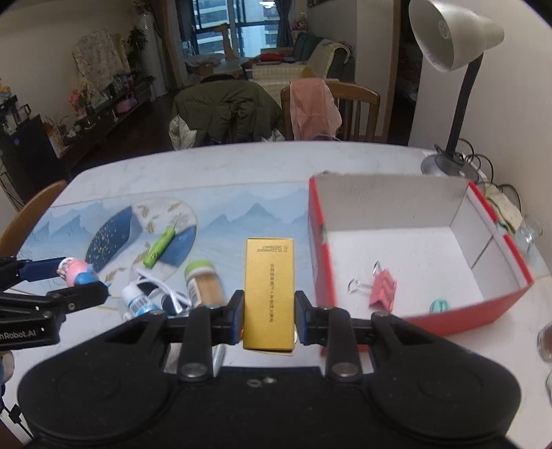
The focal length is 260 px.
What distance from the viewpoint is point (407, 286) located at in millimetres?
340

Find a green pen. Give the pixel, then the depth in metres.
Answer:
[159, 247], 0.412 metres

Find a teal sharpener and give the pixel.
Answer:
(439, 306)

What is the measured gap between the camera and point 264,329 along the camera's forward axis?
13.4 centimetres

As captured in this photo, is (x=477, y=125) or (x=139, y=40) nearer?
(x=477, y=125)

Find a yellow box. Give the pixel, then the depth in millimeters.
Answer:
(270, 292), 142 millimeters

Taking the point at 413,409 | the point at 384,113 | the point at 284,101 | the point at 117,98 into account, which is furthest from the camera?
the point at 117,98

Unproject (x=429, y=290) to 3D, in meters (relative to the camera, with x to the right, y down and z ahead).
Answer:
(0.239, 0.082, 0.330)

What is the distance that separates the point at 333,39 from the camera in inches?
80.86

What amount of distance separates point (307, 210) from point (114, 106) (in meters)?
3.875

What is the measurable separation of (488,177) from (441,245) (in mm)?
424

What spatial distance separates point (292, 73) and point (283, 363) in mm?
2661

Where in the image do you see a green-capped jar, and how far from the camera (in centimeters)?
[204, 283], 32.4 centimeters

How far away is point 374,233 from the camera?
1.363 ft

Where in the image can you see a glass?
[545, 340]

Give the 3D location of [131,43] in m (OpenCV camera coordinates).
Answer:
(-2.409, -3.328, 2.991)

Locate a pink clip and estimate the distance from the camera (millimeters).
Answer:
(381, 288), 317 millimeters

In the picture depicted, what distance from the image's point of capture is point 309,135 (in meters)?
1.157

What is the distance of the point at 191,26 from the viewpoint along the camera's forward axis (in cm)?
349.6

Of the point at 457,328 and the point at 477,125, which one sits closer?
the point at 457,328

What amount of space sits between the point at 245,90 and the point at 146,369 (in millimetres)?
1319

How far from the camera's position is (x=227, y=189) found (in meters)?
0.529

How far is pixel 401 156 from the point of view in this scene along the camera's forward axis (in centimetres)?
59.0
